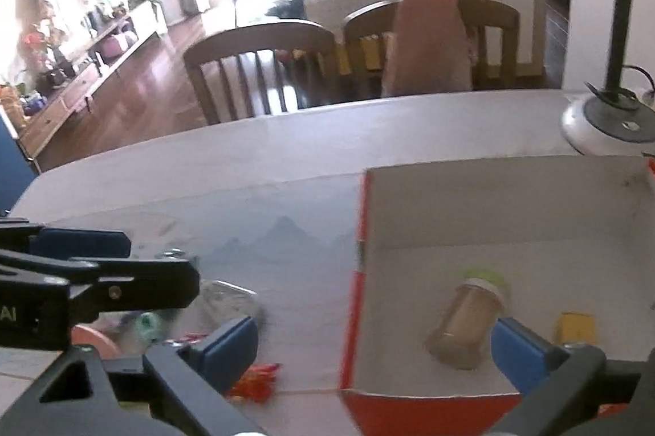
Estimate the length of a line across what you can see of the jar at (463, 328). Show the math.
Real span ≈ 7.8 cm
Endpoints: (449, 366), (485, 277)
Apparent span = √((485 − 449)² + (366 − 277)²) = 96 px
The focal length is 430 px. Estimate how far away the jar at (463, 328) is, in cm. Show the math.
Distance from the camera = focal length × real span ÷ apparent span = 430 × 7.8 ÷ 96 = 34.9 cm
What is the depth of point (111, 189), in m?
0.588
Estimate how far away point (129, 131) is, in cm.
244.2
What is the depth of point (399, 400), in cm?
22.2
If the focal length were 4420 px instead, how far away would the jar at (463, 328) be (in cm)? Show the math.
Distance from the camera = focal length × real span ÷ apparent span = 4420 × 7.8 ÷ 96 = 359.1 cm
